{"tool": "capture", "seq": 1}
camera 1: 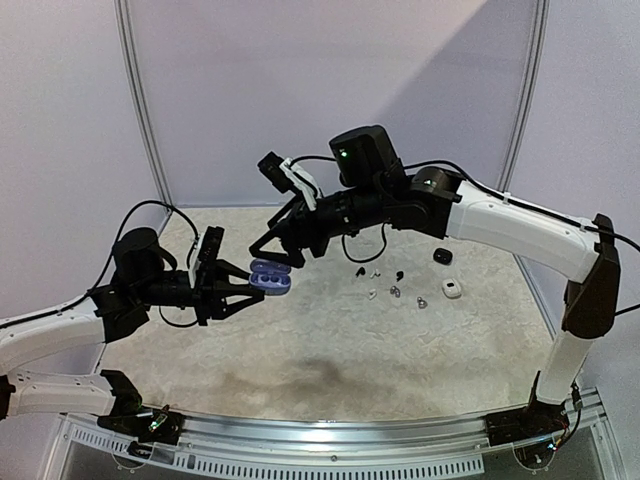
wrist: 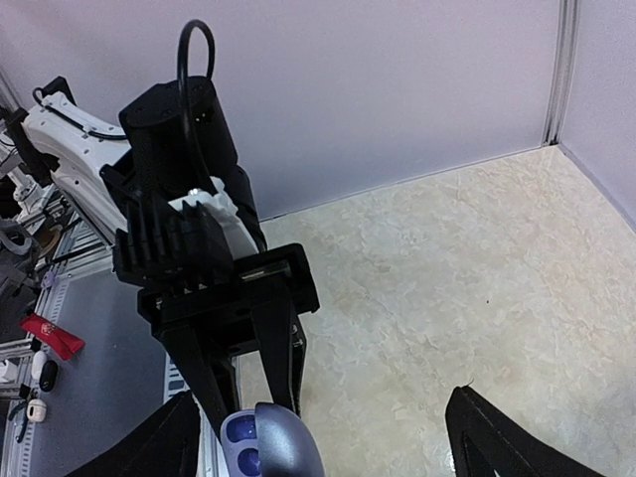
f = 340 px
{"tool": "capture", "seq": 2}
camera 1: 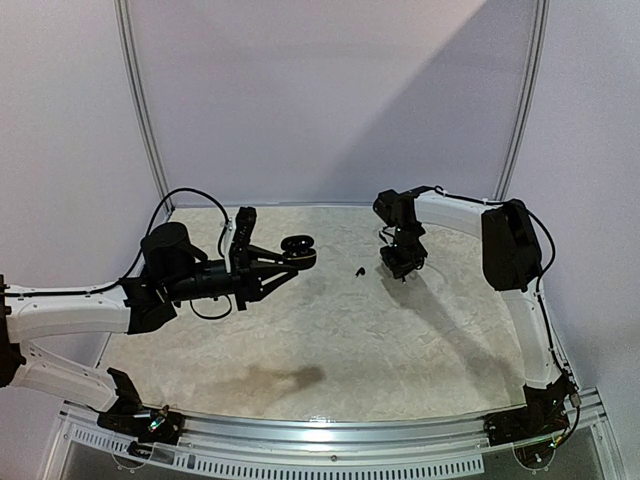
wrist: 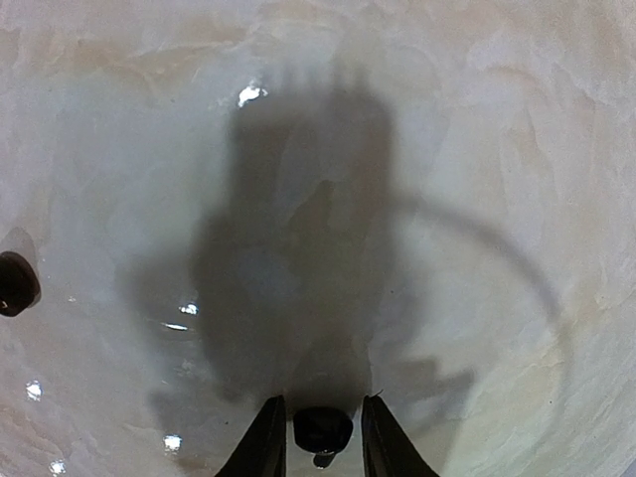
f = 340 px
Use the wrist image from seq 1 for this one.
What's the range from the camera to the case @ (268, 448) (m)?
0.106
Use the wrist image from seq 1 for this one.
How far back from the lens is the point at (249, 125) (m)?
0.545
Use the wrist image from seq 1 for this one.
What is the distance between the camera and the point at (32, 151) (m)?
0.303
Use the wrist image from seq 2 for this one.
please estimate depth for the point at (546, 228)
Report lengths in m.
0.087
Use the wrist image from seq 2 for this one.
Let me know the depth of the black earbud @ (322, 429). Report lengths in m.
0.088
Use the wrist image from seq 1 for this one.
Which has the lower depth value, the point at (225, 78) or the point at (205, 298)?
point at (205, 298)
